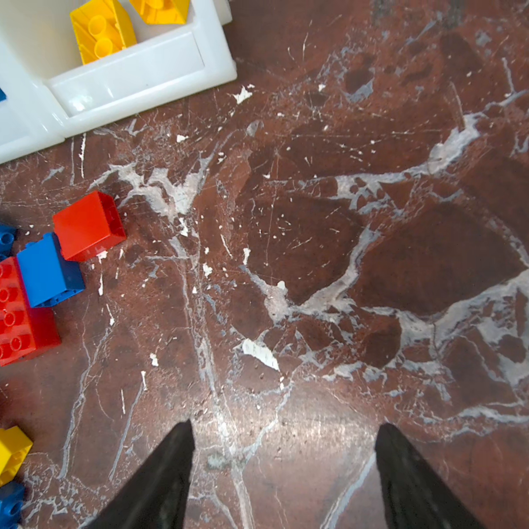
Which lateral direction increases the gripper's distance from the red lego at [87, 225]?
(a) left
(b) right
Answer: (b) right
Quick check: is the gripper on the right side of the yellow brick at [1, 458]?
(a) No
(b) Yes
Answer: (b) Yes
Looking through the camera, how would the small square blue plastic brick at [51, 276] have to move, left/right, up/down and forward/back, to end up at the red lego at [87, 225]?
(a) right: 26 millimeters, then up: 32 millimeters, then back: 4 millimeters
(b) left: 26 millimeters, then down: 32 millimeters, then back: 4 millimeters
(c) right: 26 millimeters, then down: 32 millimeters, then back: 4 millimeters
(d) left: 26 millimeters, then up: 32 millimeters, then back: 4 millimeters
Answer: (a) right: 26 millimeters, then up: 32 millimeters, then back: 4 millimeters
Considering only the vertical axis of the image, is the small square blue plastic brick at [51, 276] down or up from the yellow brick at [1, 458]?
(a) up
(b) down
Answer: (a) up
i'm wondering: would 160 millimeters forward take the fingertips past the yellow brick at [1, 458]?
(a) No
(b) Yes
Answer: (b) Yes
